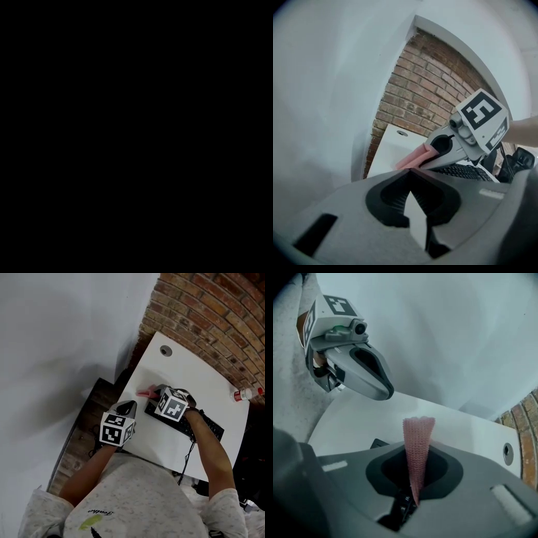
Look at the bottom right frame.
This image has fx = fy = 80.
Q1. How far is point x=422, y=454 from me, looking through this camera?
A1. Point x=422, y=454 appears at a camera distance of 7.0 cm.

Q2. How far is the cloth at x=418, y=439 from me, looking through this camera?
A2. The cloth at x=418, y=439 appears at a camera distance of 7.2 cm.

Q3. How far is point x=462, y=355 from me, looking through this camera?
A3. Point x=462, y=355 appears at a camera distance of 17.7 cm.

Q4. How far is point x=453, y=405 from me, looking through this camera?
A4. Point x=453, y=405 appears at a camera distance of 34.2 cm.

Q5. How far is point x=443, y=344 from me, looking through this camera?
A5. Point x=443, y=344 appears at a camera distance of 19.1 cm.

